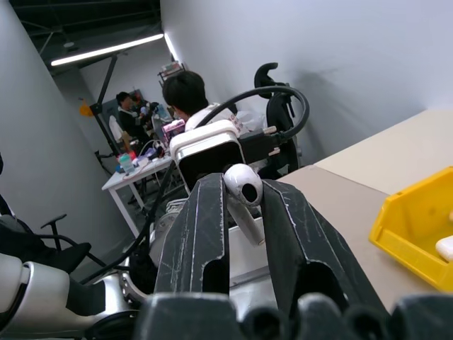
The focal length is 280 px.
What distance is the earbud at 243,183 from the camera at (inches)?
3.7 in
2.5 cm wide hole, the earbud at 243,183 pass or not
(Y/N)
Y
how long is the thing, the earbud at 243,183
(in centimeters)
1.6 cm
